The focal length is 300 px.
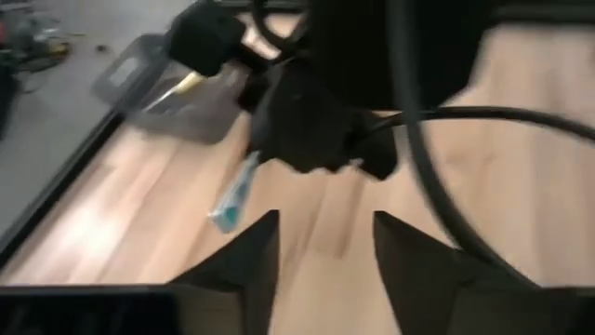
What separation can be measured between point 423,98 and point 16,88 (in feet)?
9.79

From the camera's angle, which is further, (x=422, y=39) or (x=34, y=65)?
(x=34, y=65)

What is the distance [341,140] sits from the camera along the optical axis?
0.17 meters

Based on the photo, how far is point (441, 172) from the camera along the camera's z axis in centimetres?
35.6

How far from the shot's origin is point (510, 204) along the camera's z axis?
323 millimetres

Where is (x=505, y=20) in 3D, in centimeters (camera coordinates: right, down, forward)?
(32.9, -24.0, 47.8)

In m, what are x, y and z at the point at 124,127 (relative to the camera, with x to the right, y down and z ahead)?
(-0.286, -0.070, 0.486)

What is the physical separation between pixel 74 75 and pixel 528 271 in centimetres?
277.8

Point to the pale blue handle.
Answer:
[232,197]

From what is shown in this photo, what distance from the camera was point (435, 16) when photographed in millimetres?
91

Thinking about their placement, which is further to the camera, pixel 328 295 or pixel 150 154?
pixel 150 154

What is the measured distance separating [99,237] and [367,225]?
13.13 inches

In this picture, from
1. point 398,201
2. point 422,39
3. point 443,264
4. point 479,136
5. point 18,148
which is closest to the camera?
point 443,264

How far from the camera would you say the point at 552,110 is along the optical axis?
380mm

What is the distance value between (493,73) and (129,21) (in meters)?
2.91

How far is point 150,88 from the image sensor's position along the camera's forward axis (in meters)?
0.52

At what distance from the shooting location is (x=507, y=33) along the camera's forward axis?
0.47 m

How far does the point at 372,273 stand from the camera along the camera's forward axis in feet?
1.01
